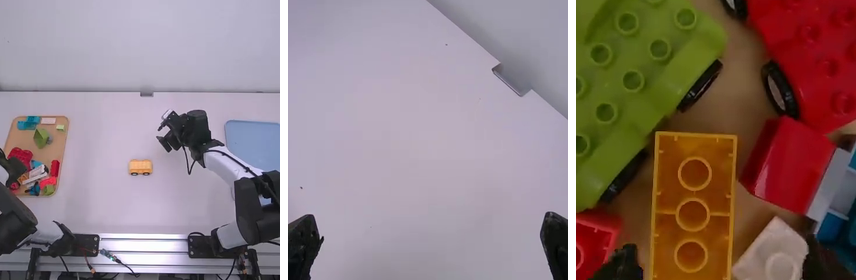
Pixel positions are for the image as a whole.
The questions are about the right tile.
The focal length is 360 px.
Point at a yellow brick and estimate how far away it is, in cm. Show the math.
Position in the image: (694, 214)
Edge pixels: (652, 213), (733, 216)
Size in pixels = √((733 − 652)² + (216 − 213)²) = 81 px
Actual size ≈ 3.2 cm
Depth = focal length × actual size ÷ size in pixels = 360 × 3.2 ÷ 81 = 14.2 cm
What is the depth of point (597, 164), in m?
0.137
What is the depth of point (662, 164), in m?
0.144
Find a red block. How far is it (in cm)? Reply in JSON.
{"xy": [790, 163], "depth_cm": 14.1}
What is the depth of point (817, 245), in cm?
9.0
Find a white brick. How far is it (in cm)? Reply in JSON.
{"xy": [777, 269], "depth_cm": 14.6}
